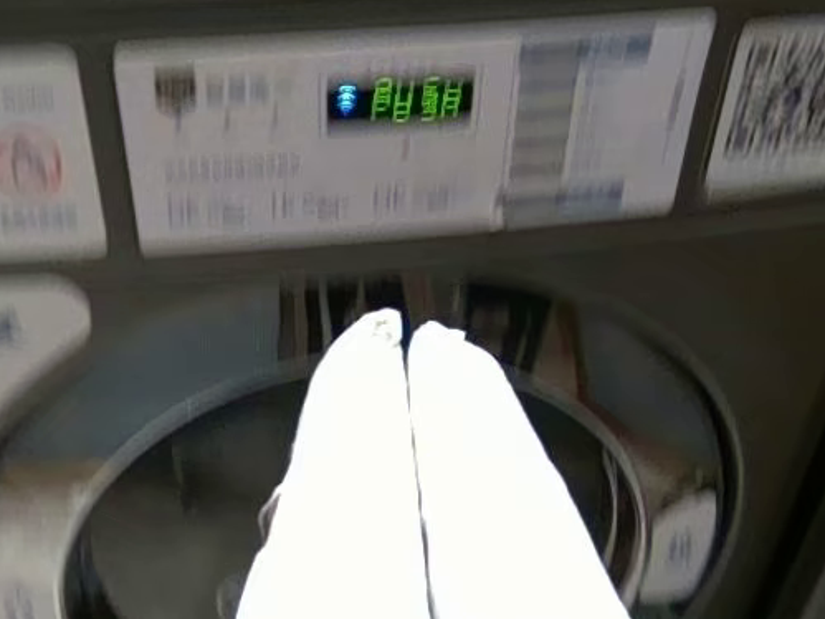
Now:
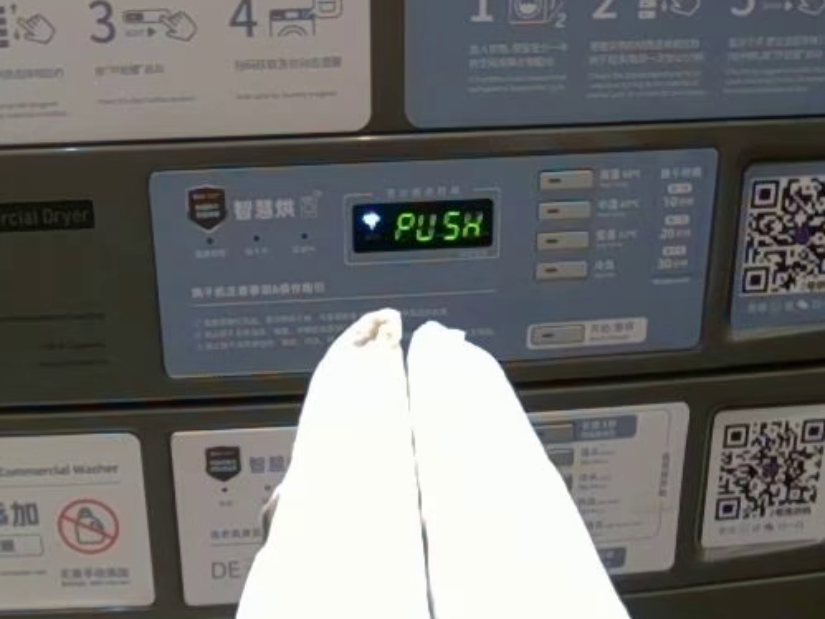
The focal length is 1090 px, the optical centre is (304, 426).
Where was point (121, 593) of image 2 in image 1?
[70, 237]
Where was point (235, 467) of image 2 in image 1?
[190, 99]
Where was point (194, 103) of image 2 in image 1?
out of view
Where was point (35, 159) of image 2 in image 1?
out of view
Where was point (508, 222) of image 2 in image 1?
out of view
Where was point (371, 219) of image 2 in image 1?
out of view
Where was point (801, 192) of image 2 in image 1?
out of view
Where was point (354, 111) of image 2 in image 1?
out of view
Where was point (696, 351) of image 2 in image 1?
out of view
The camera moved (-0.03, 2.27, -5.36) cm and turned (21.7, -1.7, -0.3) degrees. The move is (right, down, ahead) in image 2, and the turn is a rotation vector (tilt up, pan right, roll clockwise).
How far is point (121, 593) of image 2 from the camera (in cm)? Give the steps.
Match in image 1: (70, 237)
Lens distortion: small
Without the rotation = (70, 237) rotated by (-21.7, 1.7, 0.3) degrees = (102, 654)
Shift in y = 654 - 593 = 61 px
Pixels from centre = 654 - 426 = 228 px
Depth = (focal length * move down - pixels from centre * move ahead) / shift = (1090 * 2.27 - 228 * (-5.36)) / 61 = (2474.3 - (-1222.08)) / 61 = 3696.38 / 61 = 60.6 cm
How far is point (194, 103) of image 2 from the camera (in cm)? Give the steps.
Match in image 1: out of view, so can't triangulate
Estimated depth ~ 50.8 cm
